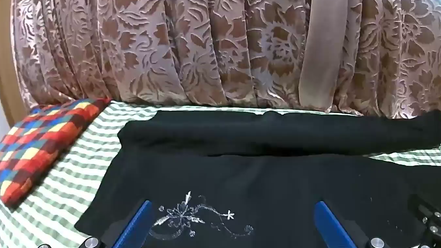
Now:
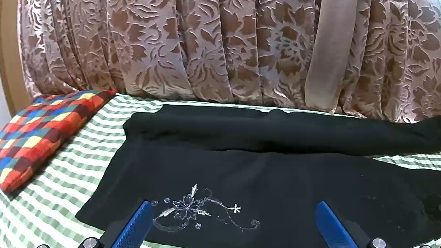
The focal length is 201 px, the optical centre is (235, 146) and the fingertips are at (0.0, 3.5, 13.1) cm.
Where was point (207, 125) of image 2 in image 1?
[200, 132]
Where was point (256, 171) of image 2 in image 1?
[252, 175]
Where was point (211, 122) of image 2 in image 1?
[206, 127]
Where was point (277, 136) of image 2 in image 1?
[272, 138]
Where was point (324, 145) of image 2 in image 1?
[320, 145]
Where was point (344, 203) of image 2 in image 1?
[340, 205]
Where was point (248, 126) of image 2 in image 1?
[243, 129]
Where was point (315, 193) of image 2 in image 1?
[312, 195]
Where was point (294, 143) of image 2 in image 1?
[288, 145]
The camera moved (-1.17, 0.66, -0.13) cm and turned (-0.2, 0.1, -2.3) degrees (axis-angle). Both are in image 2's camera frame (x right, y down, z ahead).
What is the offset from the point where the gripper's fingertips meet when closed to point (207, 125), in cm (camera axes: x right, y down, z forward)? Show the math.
Match in image 1: (200, 132)
Lens distortion: small
With the camera's turn undone = (200, 132) rotated by (0.2, -0.1, 2.3) degrees = (200, 130)
Shift in x = 200 - 207 = -7 px, too small to triangulate
Estimated depth ≈ 34.1 cm
Right of the camera ≈ -4.8 cm
Down from the camera ≈ -3.4 cm
Offset = (right, down, depth) - fingertips = (-4.8, -3.4, 34.1) - (0.0, 3.5, 13.1) = (-4.8, -6.9, 21.0) cm
Between the fingers? no
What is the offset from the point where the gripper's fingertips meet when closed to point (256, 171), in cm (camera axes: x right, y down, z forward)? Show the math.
Match in image 1: (252, 175)
Lens distortion: small
With the camera's turn undone = (252, 175) rotated by (0.2, -0.1, 2.3) degrees = (250, 175)
Shift in x = 250 - 256 = -6 px, too small to triangulate
Estimated depth ≈ 29.2 cm
Right of the camera = (x - centre x) * depth / focal length = (256 - 235) * 29.2 / 201 = 3.1 cm
Down from the camera = (y - centre y) * depth / focal length = (171 - 146) * 29.2 / 201 = 3.6 cm
Offset = (right, down, depth) - fingertips = (3.1, 3.6, 29.2) - (0.0, 3.5, 13.1) = (3.1, 0.1, 16.1) cm
Between the fingers? no
